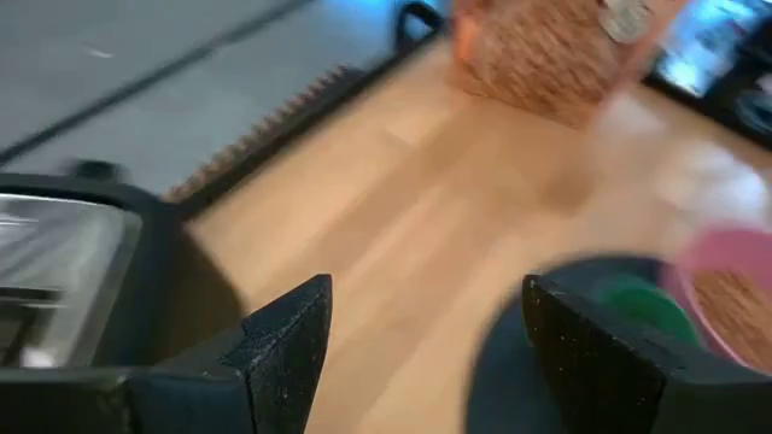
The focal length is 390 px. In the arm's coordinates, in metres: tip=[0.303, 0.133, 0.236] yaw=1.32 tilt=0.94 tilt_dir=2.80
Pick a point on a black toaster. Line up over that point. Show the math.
Black toaster: pixel (72, 277)
Spot straight below the gripper: (366, 412)
Offset right in the image: about -0.138 m
Offset up in the image: about 0.026 m
Image right, in the arm's axes = (cos(yaw), sin(yaw)) = (cos(1.32), sin(1.32)) = (0.248, 0.969)
Image up, in the arm's axes = (-sin(yaw), cos(yaw)) = (-0.969, 0.248)
Move = offset right * image right + offset up * image up = -0.138 * (0.248, 0.969) + 0.026 * (-0.969, 0.248) = (-0.059, -0.127) m
Goal = tip + move = (0.303, 0.133) + (-0.059, -0.127) = (0.244, 0.006) m
Length of the move = sqrt((-0.059)^2 + (-0.127)^2) = 0.140 m
Lined up before the move (within 0.02 m)? 0.140 >= 0.02, so no
